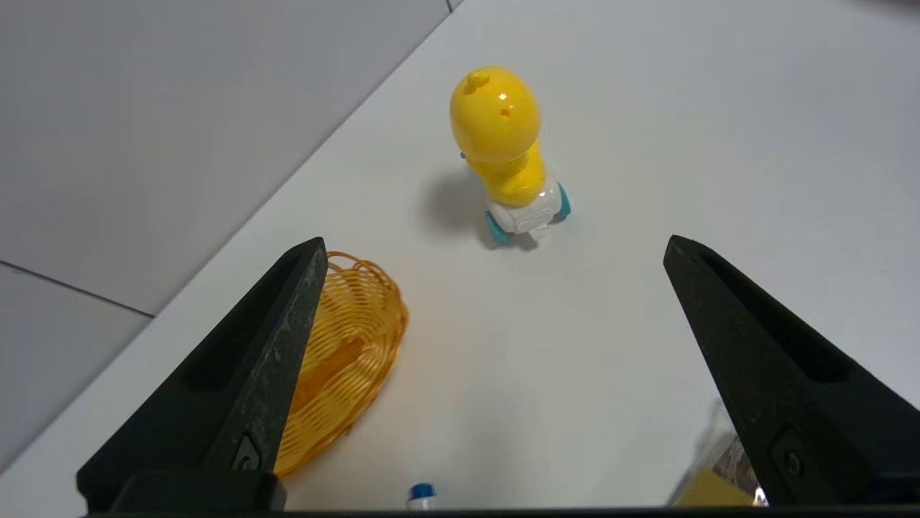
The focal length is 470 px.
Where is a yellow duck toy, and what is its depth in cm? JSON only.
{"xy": [493, 103], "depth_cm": 24.2}
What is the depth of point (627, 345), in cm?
28.8
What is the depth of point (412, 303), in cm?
34.2
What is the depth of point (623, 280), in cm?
30.6
